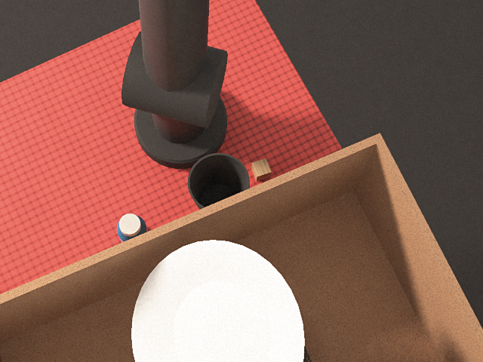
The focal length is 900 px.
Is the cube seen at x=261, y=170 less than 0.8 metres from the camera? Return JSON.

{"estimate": false}

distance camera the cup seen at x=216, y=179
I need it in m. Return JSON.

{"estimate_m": 1.4}

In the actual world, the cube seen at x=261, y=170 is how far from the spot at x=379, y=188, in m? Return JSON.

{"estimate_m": 0.2}

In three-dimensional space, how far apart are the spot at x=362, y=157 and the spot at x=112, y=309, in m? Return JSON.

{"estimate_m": 0.4}

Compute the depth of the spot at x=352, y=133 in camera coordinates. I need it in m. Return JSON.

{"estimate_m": 2.4}

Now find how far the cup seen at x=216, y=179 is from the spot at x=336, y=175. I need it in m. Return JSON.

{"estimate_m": 0.2}

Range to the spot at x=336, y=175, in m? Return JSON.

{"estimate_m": 1.2}

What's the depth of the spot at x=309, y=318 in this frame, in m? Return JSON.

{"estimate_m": 1.3}

